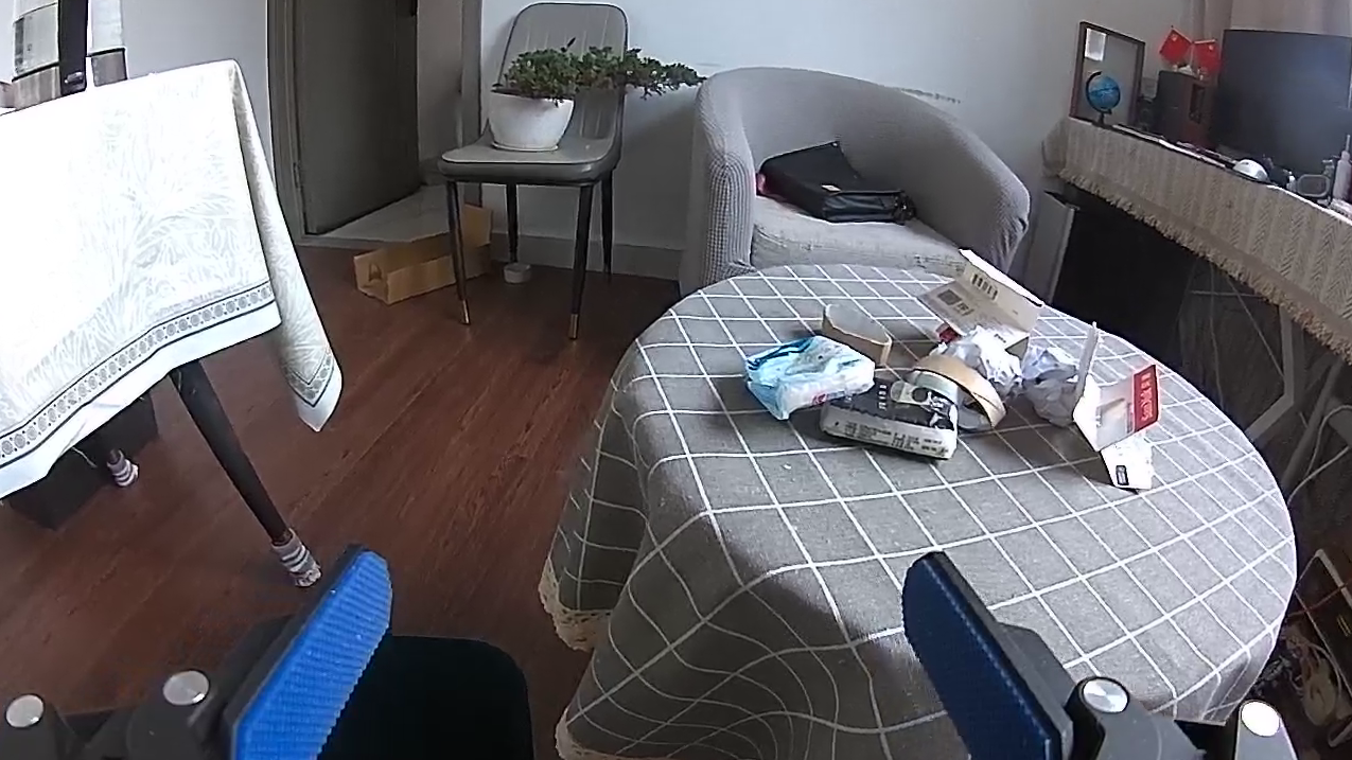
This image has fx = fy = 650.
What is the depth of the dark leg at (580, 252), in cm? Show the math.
True size ≈ 37.7 cm
Endpoints: (573, 339), (587, 185)
Size in the image = √((587 - 573)² + (339 - 185)²) = 155 px
Depth = focal length × true size / size in the image = 650 × 37.7 / 155 = 158.1 cm
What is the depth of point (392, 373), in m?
1.411
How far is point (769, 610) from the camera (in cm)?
25.0
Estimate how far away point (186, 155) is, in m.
0.479
